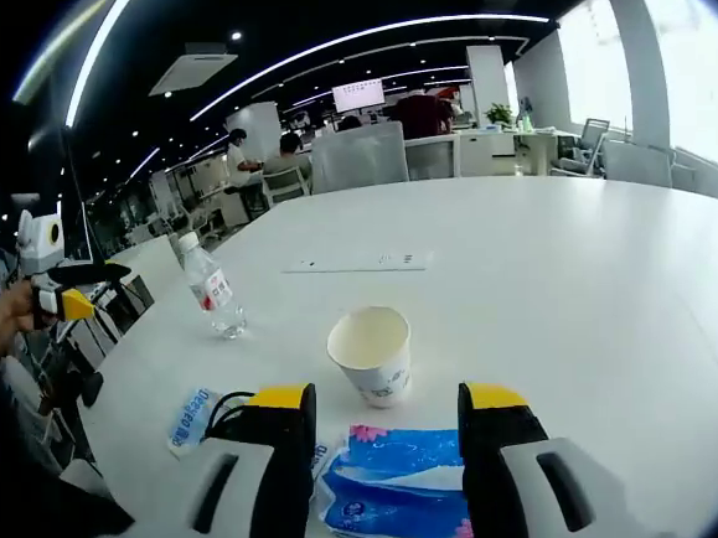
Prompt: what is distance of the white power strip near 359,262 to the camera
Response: Maybe 515mm.

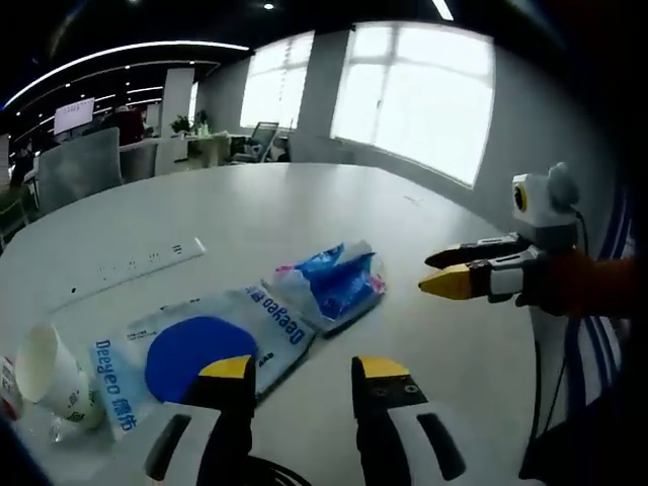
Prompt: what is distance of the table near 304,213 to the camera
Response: Maybe 455mm.

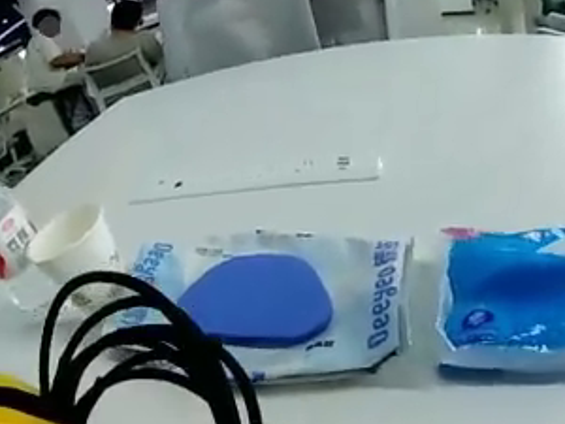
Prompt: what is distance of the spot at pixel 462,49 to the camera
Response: Maybe 731mm.

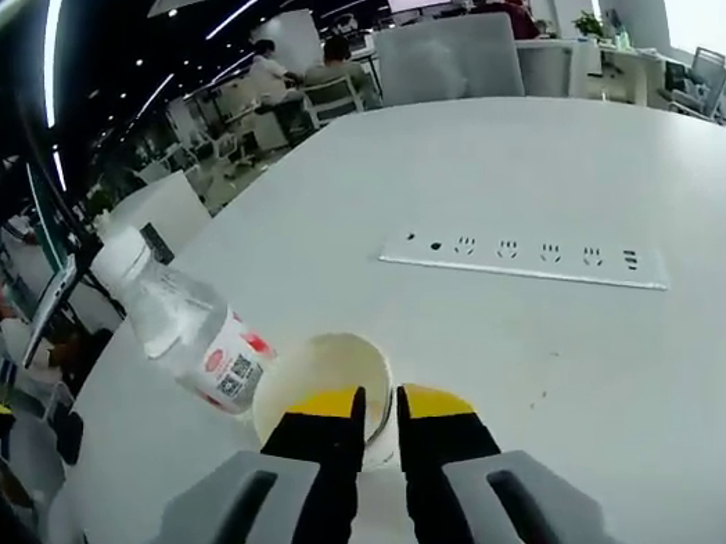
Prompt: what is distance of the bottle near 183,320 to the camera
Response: Maybe 127mm.

